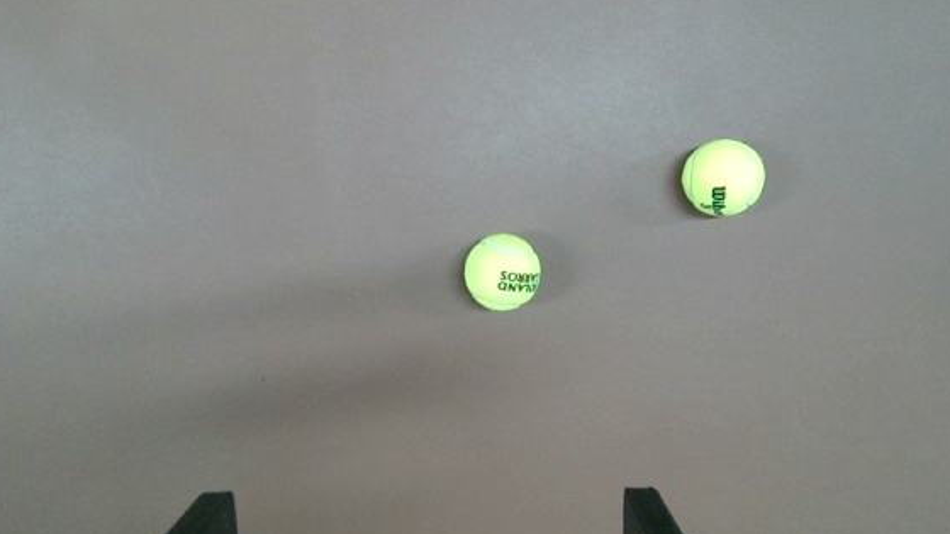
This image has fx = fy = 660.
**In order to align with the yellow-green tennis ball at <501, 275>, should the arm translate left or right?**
right

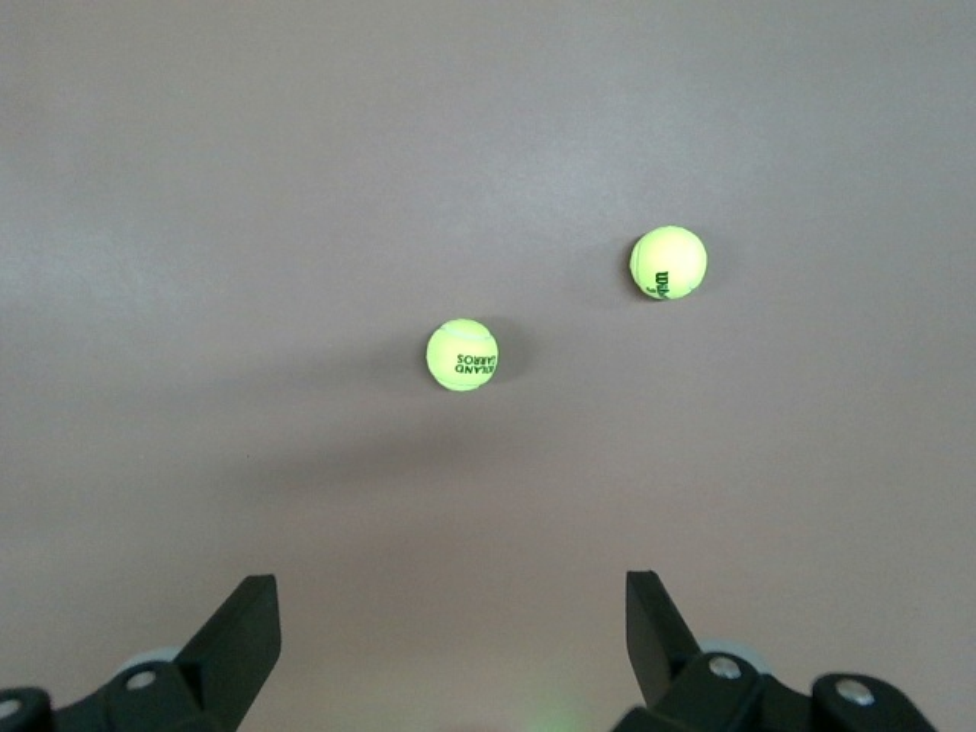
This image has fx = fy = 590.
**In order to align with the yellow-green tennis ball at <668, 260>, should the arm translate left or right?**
right

